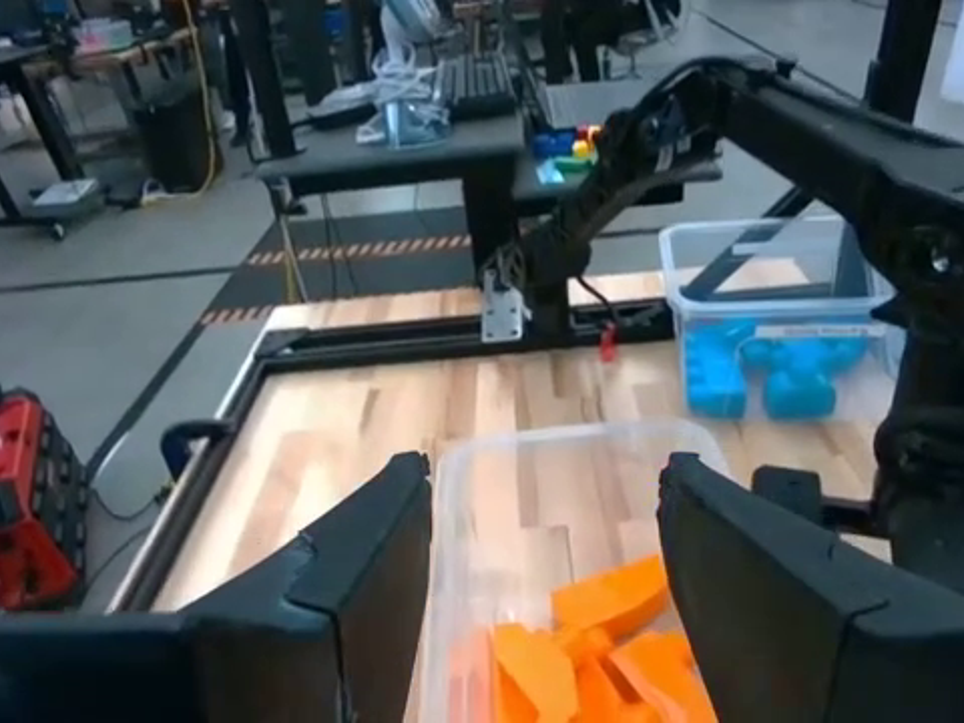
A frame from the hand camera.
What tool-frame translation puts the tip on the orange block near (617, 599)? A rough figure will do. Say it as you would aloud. right: eight centimetres, down: twenty-six centimetres, forward: twenty-nine centimetres
